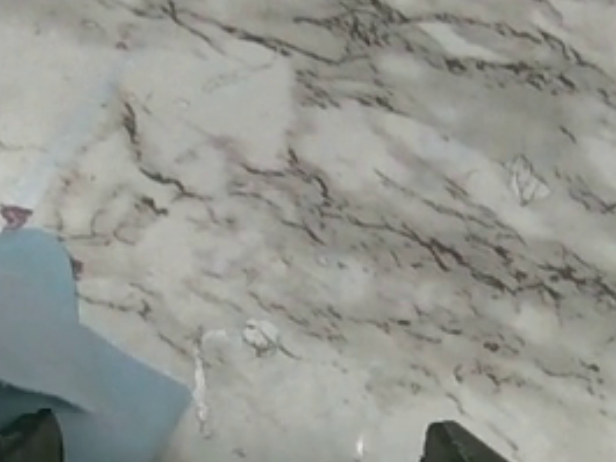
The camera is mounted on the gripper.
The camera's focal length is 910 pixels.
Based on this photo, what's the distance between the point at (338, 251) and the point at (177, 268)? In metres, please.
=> ~0.036 m
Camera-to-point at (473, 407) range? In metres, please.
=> ~0.192 m
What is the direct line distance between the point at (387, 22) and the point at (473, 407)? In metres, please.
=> ~0.093 m
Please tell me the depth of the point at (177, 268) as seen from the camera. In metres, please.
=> ~0.202 m
